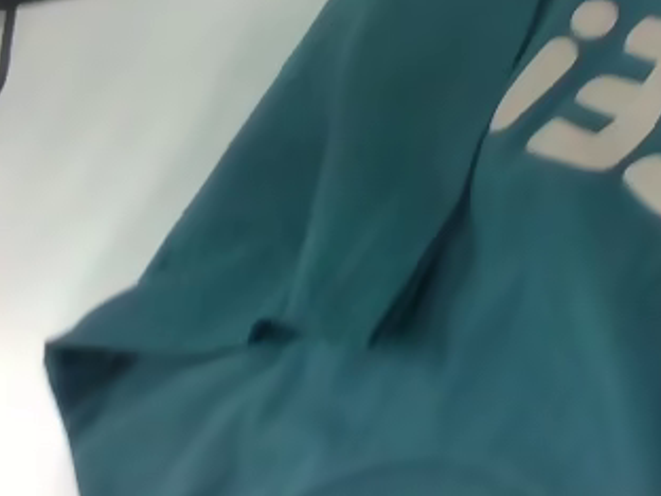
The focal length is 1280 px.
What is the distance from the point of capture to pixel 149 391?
0.475 meters

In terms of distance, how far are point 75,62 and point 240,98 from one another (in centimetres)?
19.2

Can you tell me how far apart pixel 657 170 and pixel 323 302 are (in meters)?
0.114

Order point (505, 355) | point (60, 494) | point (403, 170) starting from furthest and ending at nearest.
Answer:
point (60, 494), point (403, 170), point (505, 355)

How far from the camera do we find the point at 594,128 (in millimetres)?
362

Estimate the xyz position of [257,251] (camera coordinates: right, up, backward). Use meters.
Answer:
(-0.026, -0.001, -0.460)

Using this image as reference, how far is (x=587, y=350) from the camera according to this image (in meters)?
0.326

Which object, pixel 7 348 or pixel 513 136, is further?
pixel 7 348

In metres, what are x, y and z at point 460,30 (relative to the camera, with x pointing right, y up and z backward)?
(0.044, 0.073, -0.428)

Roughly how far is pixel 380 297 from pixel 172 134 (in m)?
0.219

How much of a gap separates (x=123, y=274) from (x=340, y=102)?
0.151 meters

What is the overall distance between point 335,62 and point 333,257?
0.323 ft

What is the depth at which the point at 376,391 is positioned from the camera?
385 millimetres

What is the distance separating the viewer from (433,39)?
0.435 m

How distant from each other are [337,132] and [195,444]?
0.378 feet

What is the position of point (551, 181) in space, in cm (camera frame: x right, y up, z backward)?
(6.3, 1.9, -36.3)

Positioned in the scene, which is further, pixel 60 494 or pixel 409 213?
pixel 60 494

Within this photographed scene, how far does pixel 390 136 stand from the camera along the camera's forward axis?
0.423 meters

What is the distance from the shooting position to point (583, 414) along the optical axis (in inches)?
12.57

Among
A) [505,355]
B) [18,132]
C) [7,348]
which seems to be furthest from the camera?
[18,132]

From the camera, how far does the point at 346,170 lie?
0.424m

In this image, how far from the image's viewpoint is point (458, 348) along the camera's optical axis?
1.201ft

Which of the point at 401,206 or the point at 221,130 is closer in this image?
the point at 401,206
